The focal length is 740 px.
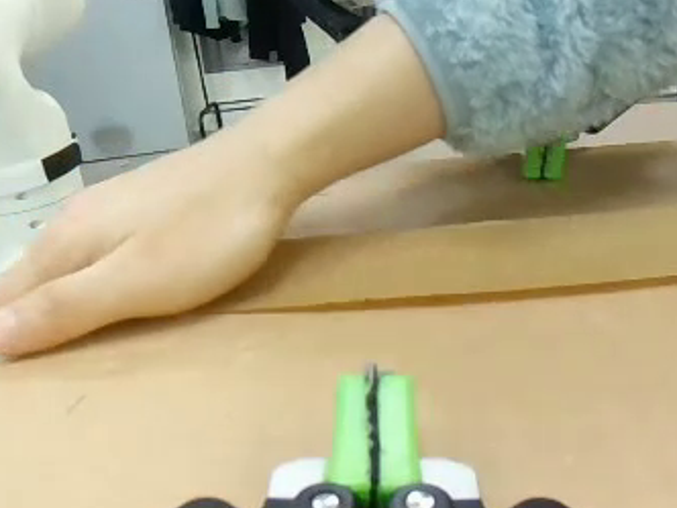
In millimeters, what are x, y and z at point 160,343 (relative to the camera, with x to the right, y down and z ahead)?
(-56, 28, 222)

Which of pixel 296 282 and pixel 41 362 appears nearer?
pixel 41 362

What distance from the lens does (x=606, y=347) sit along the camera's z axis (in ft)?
0.595

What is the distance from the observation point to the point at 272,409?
17.4cm

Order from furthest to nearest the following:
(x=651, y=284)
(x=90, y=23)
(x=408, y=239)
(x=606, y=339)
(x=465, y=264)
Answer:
1. (x=90, y=23)
2. (x=408, y=239)
3. (x=465, y=264)
4. (x=651, y=284)
5. (x=606, y=339)

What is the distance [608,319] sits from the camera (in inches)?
7.62

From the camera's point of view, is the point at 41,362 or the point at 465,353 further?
the point at 41,362

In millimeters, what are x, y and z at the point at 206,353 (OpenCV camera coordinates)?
(-37, 28, 201)

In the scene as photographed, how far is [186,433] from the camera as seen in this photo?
0.556 feet

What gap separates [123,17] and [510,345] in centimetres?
403.8

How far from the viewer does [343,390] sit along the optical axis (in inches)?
5.79

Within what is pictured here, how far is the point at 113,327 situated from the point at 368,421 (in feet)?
0.418

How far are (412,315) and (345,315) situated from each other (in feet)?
0.065

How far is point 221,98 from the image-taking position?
4233mm

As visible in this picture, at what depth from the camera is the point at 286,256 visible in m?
0.266

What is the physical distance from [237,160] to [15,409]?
110 mm

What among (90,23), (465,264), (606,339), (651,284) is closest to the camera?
(606,339)

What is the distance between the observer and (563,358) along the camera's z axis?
0.590 ft

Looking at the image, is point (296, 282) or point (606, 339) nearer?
point (606, 339)

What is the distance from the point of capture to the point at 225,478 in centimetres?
15.3

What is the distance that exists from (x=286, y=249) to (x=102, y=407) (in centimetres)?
10.4

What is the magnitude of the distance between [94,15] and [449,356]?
13.450 ft

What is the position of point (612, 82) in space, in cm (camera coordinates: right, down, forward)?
(10.0, -6.1, 24.7)
